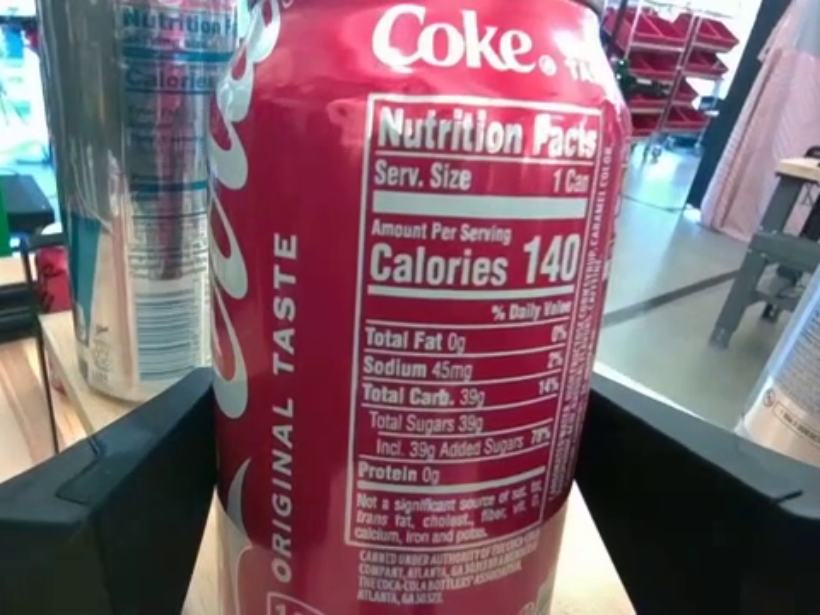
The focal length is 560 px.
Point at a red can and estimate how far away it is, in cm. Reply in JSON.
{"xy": [415, 139], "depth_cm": 6.1}
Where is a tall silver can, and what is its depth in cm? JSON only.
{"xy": [135, 52], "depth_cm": 13.8}
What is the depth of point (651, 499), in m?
0.08
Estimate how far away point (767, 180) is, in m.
3.63
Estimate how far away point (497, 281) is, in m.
0.07
